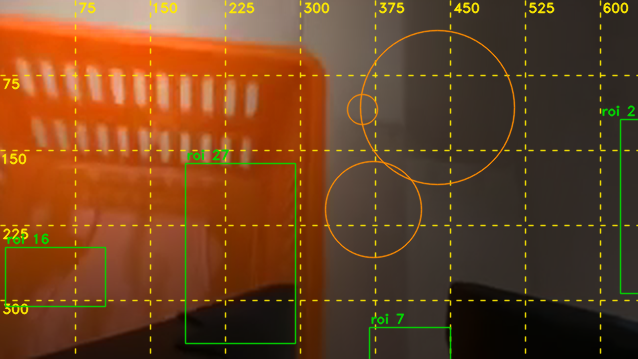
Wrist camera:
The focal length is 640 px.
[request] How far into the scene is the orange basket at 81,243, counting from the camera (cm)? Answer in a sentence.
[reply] It's about 23.4 cm away.
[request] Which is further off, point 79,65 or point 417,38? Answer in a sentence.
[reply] That would be point 417,38.
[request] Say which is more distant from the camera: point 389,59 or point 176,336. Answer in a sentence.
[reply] That's point 389,59.
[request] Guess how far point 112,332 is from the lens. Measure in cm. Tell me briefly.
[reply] About 22.0 cm.
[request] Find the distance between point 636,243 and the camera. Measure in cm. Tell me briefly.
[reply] Estimated at 28.3 cm.
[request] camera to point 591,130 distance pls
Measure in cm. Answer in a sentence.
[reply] Point 591,130 sits about 31.5 cm away.
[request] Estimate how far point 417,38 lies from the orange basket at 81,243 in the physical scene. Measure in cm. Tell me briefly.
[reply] 19.1 cm
